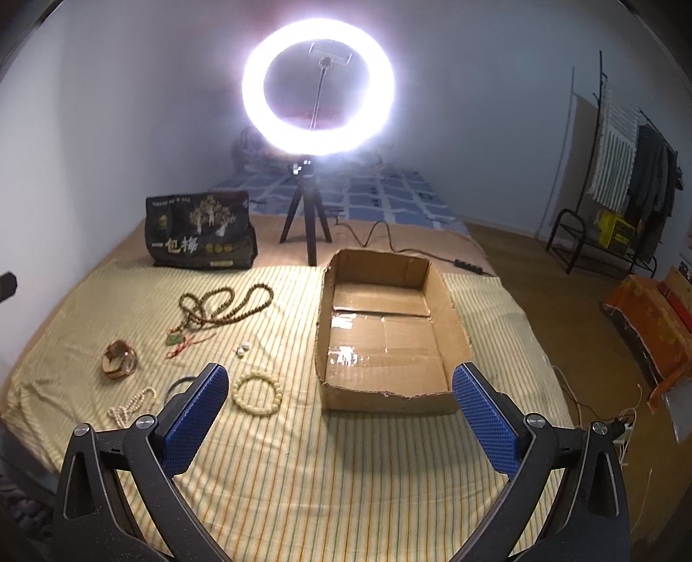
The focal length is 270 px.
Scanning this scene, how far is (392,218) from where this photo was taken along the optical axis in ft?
2.62

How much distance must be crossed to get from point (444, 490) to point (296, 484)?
15.0cm

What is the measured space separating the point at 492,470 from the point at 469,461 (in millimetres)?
35

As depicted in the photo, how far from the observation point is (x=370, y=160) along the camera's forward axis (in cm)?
117.1

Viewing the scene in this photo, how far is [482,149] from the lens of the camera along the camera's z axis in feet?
4.82

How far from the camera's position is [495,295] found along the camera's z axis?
47.1 centimetres

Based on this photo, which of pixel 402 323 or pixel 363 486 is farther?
pixel 402 323

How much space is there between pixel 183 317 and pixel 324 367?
24.4cm

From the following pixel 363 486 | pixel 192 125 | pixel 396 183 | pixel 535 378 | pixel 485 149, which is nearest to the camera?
pixel 363 486

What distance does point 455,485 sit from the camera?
20.1 cm

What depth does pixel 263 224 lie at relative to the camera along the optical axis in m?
0.68

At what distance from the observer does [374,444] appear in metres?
0.24

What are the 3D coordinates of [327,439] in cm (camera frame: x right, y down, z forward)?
(-1.4, 16.1, 24.8)

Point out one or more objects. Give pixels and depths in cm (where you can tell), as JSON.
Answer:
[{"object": "open cardboard box", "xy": [389, 327], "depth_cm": 38.6}, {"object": "yellow striped cloth", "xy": [302, 454], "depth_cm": 23.2}, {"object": "lit ring light", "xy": [318, 87]}, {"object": "clothes rack", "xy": [623, 173]}, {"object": "pale bead bracelet", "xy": [256, 394]}]

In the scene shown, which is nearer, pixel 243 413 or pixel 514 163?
pixel 243 413

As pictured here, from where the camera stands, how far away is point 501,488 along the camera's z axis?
7.37 inches

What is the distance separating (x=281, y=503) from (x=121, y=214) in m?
0.78

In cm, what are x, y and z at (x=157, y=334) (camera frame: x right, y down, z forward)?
(-28.1, 7.2, 33.3)
